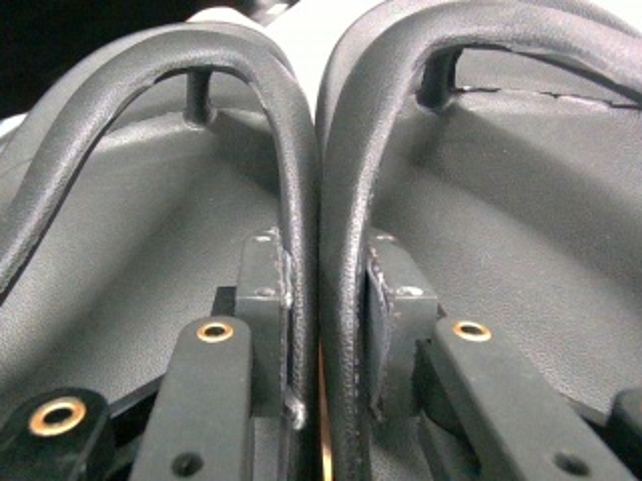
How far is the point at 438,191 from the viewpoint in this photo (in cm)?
15.9

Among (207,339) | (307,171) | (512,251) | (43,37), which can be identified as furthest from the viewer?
(43,37)

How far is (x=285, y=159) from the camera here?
11.2cm

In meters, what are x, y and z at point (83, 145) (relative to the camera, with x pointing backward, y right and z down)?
(-0.109, -0.062, -0.025)

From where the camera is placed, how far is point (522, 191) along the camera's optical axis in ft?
0.53

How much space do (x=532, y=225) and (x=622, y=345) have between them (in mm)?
45

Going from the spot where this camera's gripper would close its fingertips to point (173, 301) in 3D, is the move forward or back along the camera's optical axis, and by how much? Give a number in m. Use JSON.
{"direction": "forward", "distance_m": 0.032}

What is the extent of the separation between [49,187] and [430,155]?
0.13 m

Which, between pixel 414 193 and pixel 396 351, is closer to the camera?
pixel 396 351

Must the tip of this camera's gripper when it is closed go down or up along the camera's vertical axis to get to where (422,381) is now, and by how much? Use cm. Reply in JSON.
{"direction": "down", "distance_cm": 1.9}

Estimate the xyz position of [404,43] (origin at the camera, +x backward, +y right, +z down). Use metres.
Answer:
(-0.107, 0.020, -0.048)

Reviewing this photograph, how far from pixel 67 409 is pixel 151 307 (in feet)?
0.28

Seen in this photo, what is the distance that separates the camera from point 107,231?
0.16 m

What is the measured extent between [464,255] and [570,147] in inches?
2.83

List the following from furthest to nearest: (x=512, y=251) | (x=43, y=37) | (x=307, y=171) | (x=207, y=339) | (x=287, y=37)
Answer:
1. (x=43, y=37)
2. (x=287, y=37)
3. (x=512, y=251)
4. (x=307, y=171)
5. (x=207, y=339)

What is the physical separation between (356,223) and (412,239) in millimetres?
52

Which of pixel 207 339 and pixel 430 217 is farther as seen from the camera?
pixel 430 217

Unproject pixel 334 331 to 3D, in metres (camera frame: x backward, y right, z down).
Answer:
(-0.091, 0.002, 0.019)

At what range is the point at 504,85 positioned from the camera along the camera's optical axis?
18.4 centimetres

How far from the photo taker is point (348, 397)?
88 millimetres

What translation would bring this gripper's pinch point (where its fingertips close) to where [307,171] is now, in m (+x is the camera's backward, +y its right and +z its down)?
(0.000, -0.002, -0.024)

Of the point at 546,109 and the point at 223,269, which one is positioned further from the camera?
the point at 546,109

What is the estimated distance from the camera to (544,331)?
0.399 ft

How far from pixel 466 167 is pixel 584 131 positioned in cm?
4.9

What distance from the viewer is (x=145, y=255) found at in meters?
0.16

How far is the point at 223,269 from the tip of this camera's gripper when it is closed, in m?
0.05

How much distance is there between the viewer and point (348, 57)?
173mm
